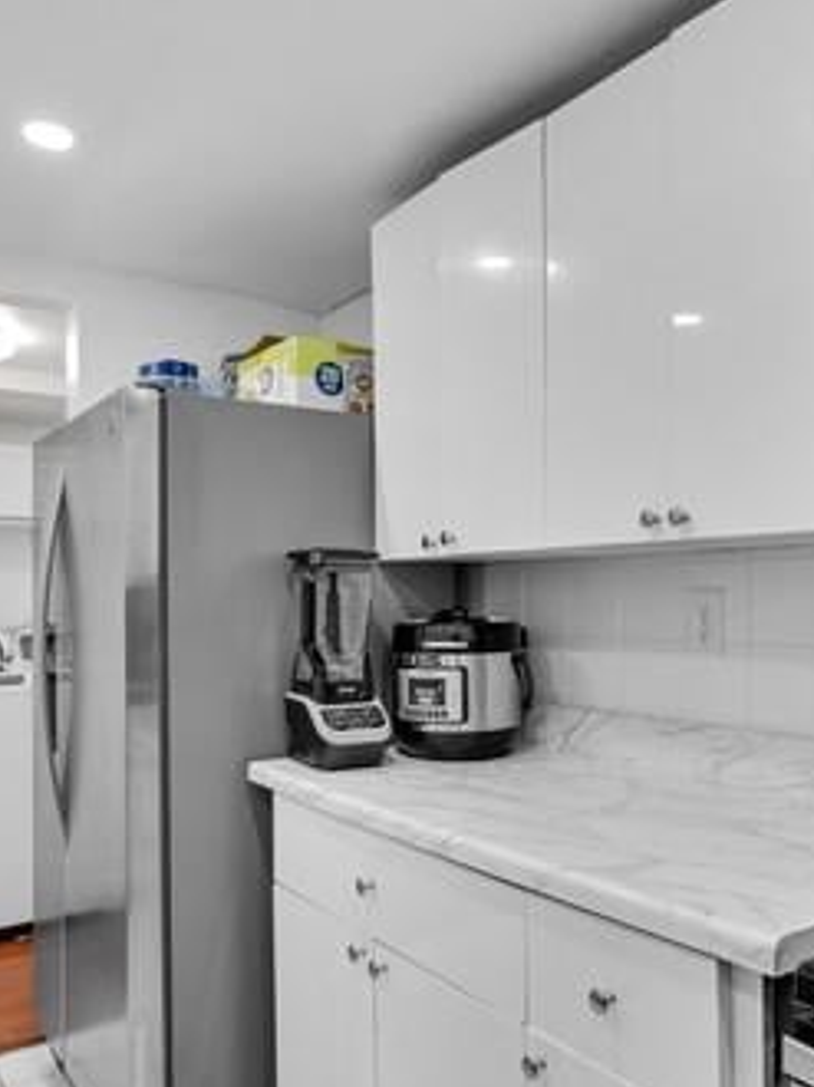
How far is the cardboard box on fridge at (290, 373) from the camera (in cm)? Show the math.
Opposite edges: (225, 362), (373, 377)
True size ≈ 34.9 cm
Size in the image = √((373 - 225)² + (377 - 362)²) = 149 px
Focal length ≈ 940 px
Distance = focal length × true size / size in the image = 940 × 34.9 / 149 = 220.2 cm
